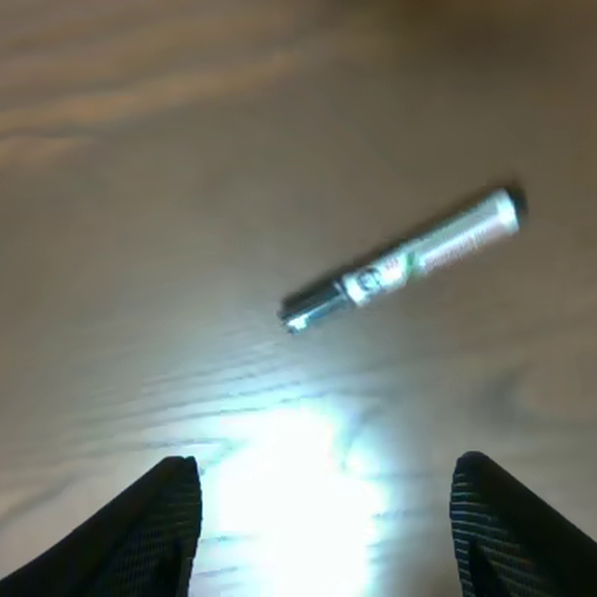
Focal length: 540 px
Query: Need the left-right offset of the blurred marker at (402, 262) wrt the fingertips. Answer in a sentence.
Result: The lateral move that lines the hand up with the blurred marker at (402, 262) is 3.9 cm to the right.
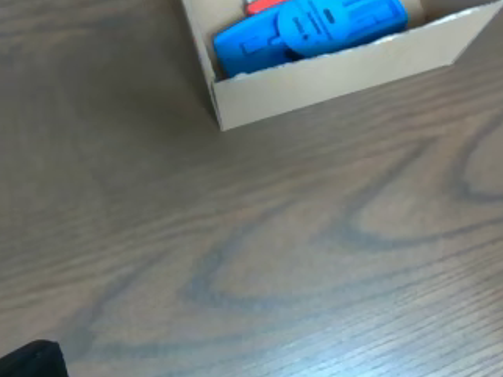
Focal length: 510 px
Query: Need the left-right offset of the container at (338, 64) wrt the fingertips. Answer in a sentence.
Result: The lateral move that lines the hand up with the container at (338, 64) is 2.7 cm to the right.
